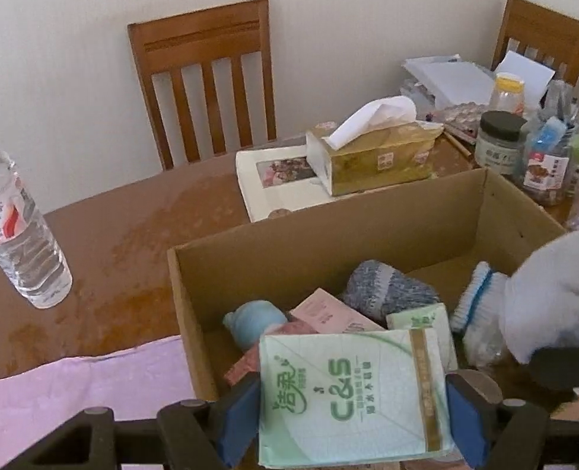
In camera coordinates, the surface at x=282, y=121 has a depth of 1.286 m.
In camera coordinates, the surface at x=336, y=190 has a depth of 0.473 m.
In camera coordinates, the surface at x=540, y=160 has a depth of 0.445 m.
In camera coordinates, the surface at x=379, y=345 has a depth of 0.122 m.
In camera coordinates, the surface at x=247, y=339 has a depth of 0.320 m.
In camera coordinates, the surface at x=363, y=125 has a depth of 0.453 m.
